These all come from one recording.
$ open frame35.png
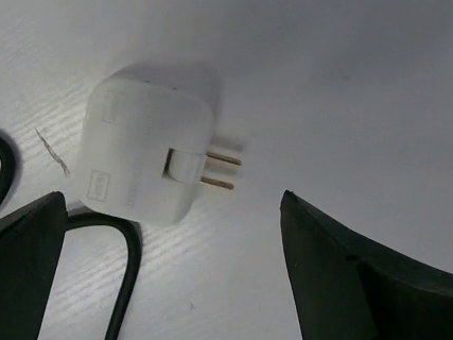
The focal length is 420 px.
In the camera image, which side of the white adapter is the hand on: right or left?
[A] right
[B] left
A
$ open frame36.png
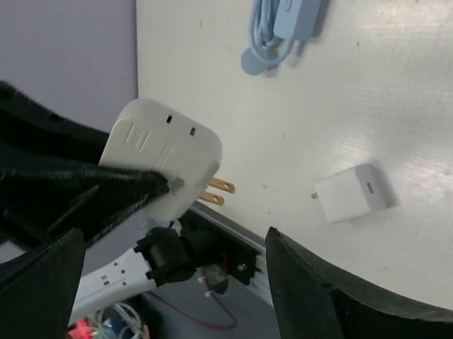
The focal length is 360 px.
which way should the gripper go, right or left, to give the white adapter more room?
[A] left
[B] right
B
